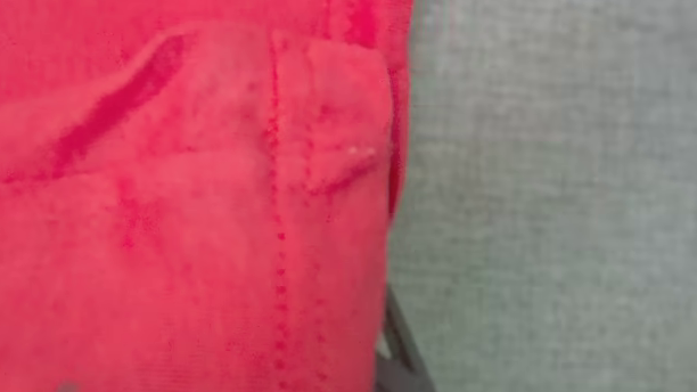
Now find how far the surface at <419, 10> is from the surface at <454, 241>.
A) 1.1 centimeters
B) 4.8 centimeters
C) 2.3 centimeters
B
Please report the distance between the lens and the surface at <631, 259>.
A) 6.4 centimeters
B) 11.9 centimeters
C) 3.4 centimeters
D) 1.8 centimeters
B
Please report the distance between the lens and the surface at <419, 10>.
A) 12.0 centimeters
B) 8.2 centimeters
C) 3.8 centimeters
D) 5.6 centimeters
A
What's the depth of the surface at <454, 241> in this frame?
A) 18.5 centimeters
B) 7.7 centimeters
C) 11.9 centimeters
C
